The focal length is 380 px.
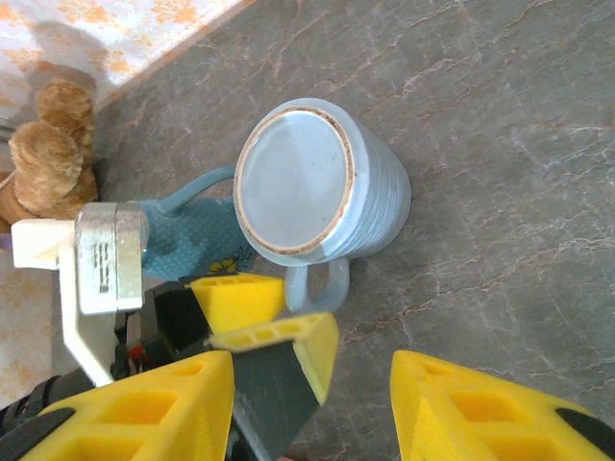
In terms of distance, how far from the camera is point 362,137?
202mm

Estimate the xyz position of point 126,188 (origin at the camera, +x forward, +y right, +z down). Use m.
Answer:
(0.499, -0.247, -0.052)

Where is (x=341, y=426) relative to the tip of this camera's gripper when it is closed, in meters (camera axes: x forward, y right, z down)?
(0.194, 0.023, 0.119)

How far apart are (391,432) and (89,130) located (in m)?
0.498

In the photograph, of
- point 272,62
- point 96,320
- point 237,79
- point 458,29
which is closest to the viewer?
point 96,320

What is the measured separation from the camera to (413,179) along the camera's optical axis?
0.270 metres

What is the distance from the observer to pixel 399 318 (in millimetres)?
268

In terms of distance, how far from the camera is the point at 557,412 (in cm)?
6.2

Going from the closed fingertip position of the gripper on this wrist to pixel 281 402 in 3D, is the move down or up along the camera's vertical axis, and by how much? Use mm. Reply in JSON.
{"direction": "down", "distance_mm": 38}

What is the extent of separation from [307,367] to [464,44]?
9.23 inches

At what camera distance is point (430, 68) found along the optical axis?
269 mm

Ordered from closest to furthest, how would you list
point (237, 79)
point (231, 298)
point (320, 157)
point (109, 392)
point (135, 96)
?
point (109, 392) → point (320, 157) → point (231, 298) → point (237, 79) → point (135, 96)

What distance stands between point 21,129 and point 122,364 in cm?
38.1

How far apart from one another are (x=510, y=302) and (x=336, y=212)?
0.123m

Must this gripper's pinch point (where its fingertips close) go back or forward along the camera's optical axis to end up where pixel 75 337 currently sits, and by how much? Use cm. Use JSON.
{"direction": "forward", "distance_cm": 5.8}

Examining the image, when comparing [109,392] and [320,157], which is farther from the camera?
[320,157]

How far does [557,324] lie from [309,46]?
0.287m

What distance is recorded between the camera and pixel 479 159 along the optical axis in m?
0.245

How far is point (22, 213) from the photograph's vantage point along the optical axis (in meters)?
0.481

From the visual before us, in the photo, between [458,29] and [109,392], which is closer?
[109,392]

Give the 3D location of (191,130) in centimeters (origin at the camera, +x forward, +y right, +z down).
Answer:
(42.6, -13.6, -11.1)

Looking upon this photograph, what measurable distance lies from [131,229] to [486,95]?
0.228 meters

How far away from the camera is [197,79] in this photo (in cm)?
42.8

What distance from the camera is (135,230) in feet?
0.508

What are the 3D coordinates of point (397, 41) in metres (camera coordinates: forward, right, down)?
(0.285, 0.066, -0.142)

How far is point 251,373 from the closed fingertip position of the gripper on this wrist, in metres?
0.065

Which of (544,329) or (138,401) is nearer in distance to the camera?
(138,401)
